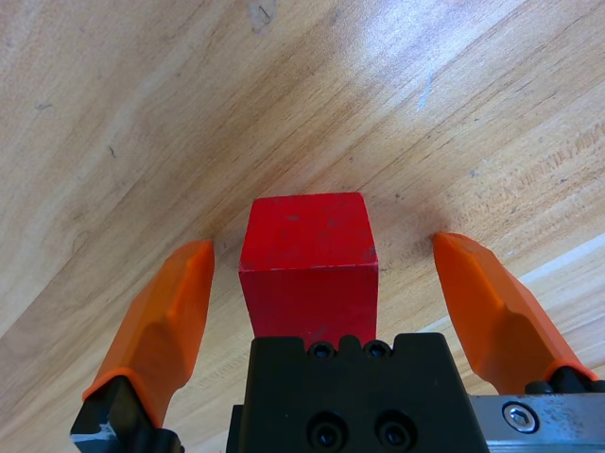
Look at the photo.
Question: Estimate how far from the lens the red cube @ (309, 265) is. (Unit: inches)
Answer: In this image, the depth of the red cube @ (309, 265) is roughly 4.0 inches.

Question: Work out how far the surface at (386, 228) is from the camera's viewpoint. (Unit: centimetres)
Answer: Relative to the camera, the surface at (386, 228) sits at a depth of 14.5 centimetres.

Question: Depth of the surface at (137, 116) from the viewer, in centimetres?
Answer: The distance from the camera to the surface at (137, 116) is 12.0 centimetres.

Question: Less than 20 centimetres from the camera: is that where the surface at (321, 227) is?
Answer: yes

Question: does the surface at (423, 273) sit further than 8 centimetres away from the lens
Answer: yes

